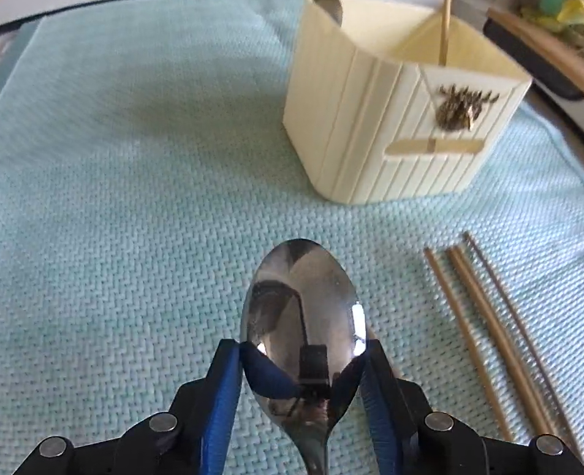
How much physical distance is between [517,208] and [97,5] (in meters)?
0.682

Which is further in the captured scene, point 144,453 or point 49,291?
point 49,291

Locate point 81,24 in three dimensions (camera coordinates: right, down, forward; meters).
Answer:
(-0.322, -0.330, 0.448)

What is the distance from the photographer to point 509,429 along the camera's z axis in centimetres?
18.7

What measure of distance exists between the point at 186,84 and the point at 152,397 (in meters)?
0.308

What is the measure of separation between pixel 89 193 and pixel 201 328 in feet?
0.465

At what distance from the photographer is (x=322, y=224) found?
0.906ft

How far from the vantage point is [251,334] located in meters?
0.121

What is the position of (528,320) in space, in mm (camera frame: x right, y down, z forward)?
(186, 63, 251)

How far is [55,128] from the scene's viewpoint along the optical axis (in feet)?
0.983

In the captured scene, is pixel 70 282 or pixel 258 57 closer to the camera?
pixel 70 282

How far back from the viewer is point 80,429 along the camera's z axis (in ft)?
0.536

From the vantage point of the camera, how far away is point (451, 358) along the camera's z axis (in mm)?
221

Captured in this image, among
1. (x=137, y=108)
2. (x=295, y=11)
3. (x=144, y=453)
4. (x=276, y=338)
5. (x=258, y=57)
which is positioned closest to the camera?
(x=144, y=453)

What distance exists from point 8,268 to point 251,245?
17.9cm

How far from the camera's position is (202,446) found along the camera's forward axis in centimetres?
7.0

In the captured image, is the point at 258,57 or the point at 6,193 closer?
the point at 6,193

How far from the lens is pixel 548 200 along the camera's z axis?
0.356 meters

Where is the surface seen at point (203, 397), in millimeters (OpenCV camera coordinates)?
(-22, 39, 86)

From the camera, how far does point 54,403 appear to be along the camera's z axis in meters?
0.168

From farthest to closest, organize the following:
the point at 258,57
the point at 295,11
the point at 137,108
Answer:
the point at 295,11, the point at 258,57, the point at 137,108

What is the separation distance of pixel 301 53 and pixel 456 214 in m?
0.185

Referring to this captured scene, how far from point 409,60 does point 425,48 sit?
2.0 cm
